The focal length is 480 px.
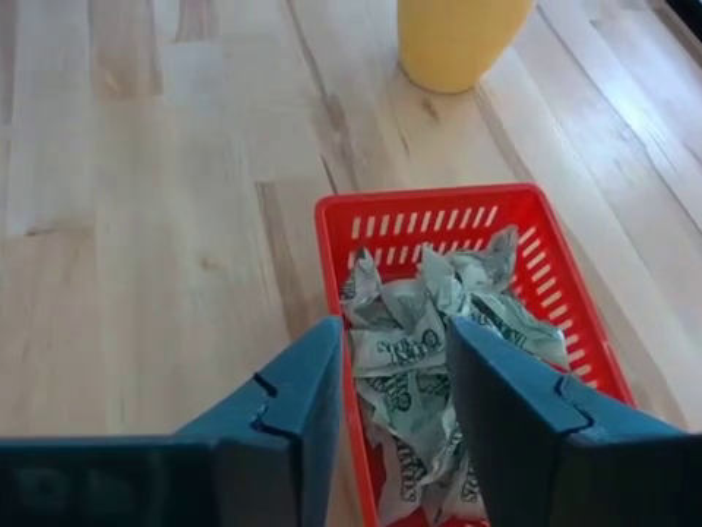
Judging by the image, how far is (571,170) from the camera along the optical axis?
0.316 metres

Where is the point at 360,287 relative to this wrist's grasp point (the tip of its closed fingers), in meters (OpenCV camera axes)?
(-0.008, -0.007, 0.113)

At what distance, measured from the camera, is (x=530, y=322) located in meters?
0.208

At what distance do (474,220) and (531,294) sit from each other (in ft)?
0.152

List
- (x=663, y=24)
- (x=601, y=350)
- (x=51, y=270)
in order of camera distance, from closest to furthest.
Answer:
(x=601, y=350), (x=51, y=270), (x=663, y=24)

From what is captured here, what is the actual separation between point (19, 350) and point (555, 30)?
43.3cm

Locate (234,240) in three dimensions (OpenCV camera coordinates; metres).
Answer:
(-0.063, -0.012, 0.261)

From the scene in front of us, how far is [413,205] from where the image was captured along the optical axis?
0.732ft

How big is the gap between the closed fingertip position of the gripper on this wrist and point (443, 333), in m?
0.094

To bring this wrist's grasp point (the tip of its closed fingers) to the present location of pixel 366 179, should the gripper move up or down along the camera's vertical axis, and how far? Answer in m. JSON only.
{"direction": "up", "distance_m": 0.070}

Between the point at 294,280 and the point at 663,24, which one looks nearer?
the point at 294,280

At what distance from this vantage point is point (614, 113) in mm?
350

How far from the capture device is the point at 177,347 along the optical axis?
23.0 centimetres

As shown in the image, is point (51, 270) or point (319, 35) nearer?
point (51, 270)

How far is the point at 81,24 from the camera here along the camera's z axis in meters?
0.325

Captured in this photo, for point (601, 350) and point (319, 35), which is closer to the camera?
point (601, 350)

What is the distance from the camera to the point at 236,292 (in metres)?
0.247

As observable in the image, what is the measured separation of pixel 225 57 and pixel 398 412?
0.261 metres

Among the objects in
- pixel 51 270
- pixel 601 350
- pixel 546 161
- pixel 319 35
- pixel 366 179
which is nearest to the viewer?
pixel 601 350

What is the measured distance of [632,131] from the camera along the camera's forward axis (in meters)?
0.343

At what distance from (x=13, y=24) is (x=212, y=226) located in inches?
8.25

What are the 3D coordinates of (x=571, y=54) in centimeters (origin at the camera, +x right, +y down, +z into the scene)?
(17.7, -16.7, 37.6)

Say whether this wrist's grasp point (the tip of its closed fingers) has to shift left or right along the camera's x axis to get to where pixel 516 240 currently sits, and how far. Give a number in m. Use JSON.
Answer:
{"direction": "right", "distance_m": 0.067}

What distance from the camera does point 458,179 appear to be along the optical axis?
301mm

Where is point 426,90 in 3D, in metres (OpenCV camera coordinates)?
(0.053, -0.123, 0.336)

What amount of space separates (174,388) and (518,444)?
0.186 metres

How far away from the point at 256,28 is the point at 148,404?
0.878 feet
